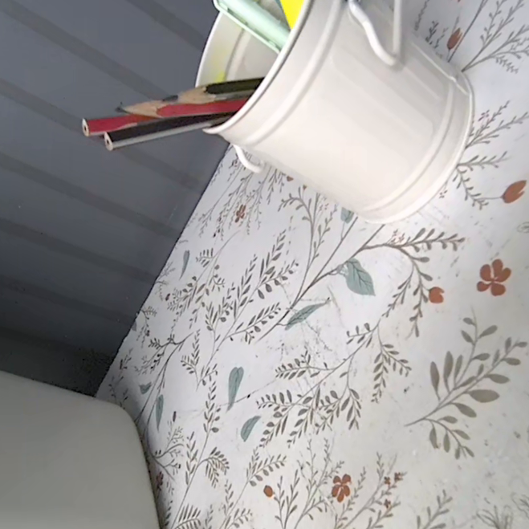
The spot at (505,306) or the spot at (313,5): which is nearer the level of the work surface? spot at (505,306)
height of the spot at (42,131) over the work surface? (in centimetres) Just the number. 14.4
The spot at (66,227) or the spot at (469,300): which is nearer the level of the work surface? spot at (469,300)
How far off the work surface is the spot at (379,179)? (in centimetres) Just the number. 3.4
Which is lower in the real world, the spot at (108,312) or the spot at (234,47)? spot at (108,312)
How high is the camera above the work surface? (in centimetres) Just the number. 21.4
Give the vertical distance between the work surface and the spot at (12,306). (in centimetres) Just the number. 11.2
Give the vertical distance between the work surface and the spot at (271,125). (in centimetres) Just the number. 9.9
